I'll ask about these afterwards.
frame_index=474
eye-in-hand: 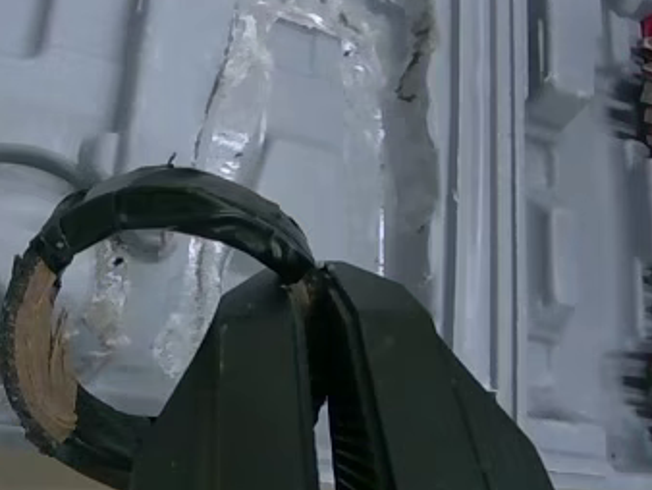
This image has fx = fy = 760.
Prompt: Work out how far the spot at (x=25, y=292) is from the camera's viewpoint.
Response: The distance from the camera to the spot at (x=25, y=292) is 3.6 inches.

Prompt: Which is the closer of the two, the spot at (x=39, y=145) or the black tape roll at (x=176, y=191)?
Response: Comparing how far the spot at (x=39, y=145) and the black tape roll at (x=176, y=191) are from the camera, the nearer is the black tape roll at (x=176, y=191).

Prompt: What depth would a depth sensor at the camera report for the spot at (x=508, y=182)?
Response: The spot at (x=508, y=182) is at a depth of 7.1 inches.

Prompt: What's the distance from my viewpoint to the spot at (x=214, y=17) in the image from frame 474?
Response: The depth of the spot at (x=214, y=17) in the image from frame 474 is 6.1 inches.

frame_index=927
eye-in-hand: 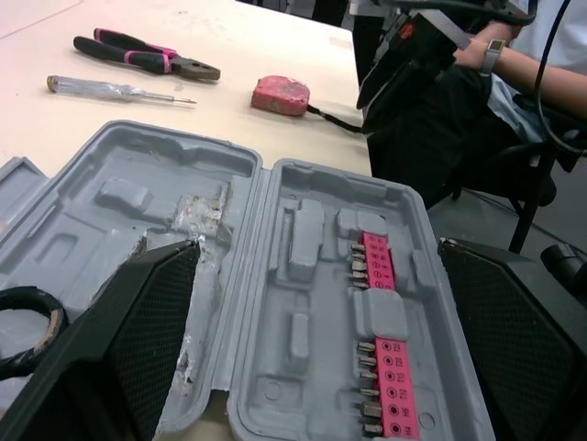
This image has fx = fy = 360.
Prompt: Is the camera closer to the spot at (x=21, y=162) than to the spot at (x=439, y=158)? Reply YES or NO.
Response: YES.

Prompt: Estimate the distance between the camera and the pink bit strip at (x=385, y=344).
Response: The range from the camera to the pink bit strip at (x=385, y=344) is 7.3 inches.

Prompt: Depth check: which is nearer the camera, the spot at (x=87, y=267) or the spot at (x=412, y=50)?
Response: In this photo, of the spot at (x=87, y=267) and the spot at (x=412, y=50), the one closer to the camera is the spot at (x=87, y=267).

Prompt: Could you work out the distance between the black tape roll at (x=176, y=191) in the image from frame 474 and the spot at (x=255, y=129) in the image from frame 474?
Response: The actual distance between the black tape roll at (x=176, y=191) in the image from frame 474 and the spot at (x=255, y=129) in the image from frame 474 is close to 3.1 inches.

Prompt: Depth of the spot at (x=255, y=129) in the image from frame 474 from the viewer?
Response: Relative to the camera, the spot at (x=255, y=129) in the image from frame 474 sits at a depth of 6.4 inches.

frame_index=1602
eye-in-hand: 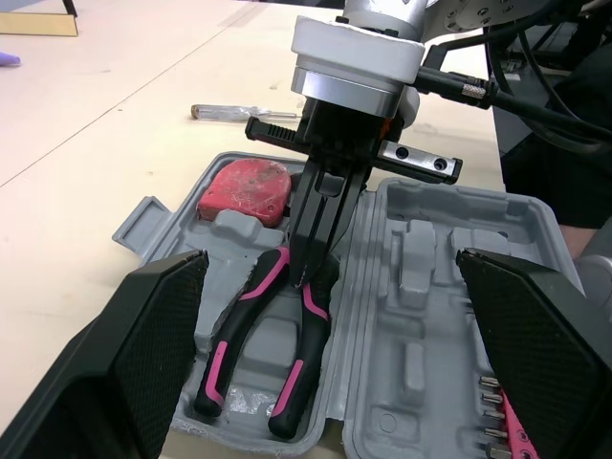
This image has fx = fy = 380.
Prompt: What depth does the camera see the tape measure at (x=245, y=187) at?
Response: In this image, the depth of the tape measure at (x=245, y=187) is roughly 10.7 inches.

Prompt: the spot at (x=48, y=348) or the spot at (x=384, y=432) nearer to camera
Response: In the depth comparison of the spot at (x=48, y=348) and the spot at (x=384, y=432), the closer one is the spot at (x=384, y=432).

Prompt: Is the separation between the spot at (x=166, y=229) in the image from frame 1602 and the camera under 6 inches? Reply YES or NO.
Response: NO.

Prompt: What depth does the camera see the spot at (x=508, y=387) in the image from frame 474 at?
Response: The estimated depth of the spot at (x=508, y=387) in the image from frame 474 from the camera is 6.5 inches.

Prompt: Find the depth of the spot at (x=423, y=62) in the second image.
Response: Seen from the camera, the spot at (x=423, y=62) in the second image lies at a depth of 12.4 inches.

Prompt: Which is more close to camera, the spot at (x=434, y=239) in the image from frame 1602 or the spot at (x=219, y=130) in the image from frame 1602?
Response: Comparing the spot at (x=434, y=239) in the image from frame 1602 with the spot at (x=219, y=130) in the image from frame 1602, the nearer to the camera is the spot at (x=434, y=239) in the image from frame 1602.

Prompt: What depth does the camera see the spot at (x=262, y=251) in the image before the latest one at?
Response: The z-distance from the camera to the spot at (x=262, y=251) in the image before the latest one is 8.4 inches.

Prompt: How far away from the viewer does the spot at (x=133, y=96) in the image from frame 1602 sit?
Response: Measured from the camera, the spot at (x=133, y=96) in the image from frame 1602 is 17.0 inches away.

